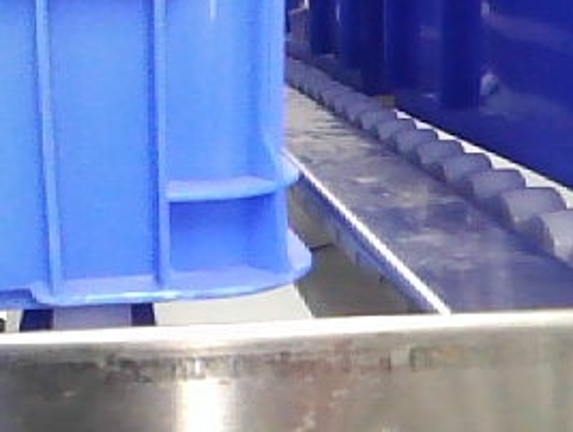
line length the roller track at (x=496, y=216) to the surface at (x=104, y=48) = 23.7 cm
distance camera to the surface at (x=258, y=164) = 24.6 cm
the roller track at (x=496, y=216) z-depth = 42.9 cm
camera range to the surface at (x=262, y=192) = 24.3 cm
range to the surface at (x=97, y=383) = 20.9 cm
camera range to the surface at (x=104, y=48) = 22.8 cm
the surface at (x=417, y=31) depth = 59.7 cm
